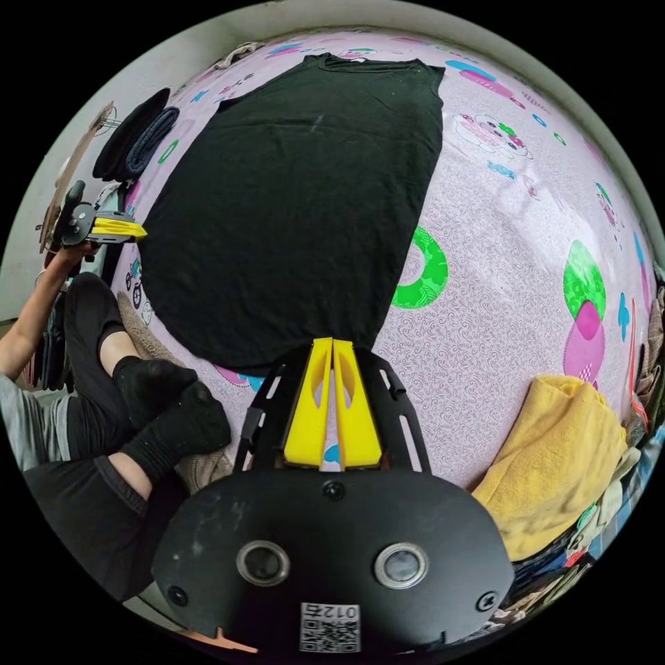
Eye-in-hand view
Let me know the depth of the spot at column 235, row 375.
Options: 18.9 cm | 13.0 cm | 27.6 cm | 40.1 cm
40.1 cm
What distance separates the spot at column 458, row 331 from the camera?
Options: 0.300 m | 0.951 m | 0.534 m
0.300 m
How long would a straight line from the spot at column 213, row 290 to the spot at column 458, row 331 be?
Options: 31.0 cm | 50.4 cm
50.4 cm
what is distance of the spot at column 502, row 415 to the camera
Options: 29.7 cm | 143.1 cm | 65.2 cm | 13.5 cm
29.7 cm
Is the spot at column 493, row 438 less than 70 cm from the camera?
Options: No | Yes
Yes
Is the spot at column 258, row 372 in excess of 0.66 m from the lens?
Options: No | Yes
No
